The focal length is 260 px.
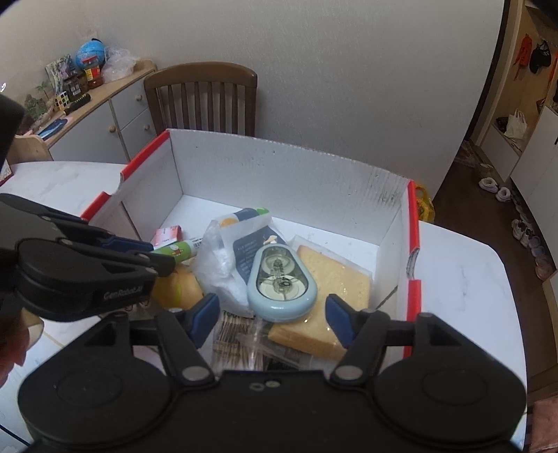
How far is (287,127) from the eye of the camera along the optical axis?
99.3 cm

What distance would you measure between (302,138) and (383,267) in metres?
0.89

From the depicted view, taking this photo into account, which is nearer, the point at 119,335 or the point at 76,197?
the point at 119,335

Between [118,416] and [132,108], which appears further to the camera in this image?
[132,108]

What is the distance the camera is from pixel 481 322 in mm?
242

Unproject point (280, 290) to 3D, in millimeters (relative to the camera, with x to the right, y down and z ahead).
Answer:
(4, 37, 179)

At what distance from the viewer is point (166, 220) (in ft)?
1.07

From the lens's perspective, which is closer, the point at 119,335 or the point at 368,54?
the point at 119,335

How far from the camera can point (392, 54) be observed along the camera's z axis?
661 millimetres

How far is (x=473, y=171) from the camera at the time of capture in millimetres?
1831

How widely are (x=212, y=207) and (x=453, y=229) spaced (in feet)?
5.27

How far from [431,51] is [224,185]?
895 millimetres

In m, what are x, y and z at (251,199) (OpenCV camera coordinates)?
(-0.028, -0.049, 0.322)

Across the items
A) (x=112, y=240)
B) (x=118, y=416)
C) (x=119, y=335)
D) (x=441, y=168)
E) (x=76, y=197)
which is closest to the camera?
(x=118, y=416)

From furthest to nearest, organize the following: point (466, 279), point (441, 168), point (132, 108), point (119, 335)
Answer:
point (441, 168) > point (132, 108) > point (466, 279) > point (119, 335)

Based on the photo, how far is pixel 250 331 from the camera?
0.669 ft

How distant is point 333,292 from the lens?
0.702 feet

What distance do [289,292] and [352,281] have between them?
8.3 cm

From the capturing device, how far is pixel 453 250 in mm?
313

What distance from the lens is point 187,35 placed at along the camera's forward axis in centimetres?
71.3

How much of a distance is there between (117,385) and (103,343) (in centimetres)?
3.5

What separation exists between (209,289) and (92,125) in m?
0.76

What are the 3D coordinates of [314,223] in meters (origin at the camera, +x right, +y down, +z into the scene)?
(0.050, -0.018, 0.319)
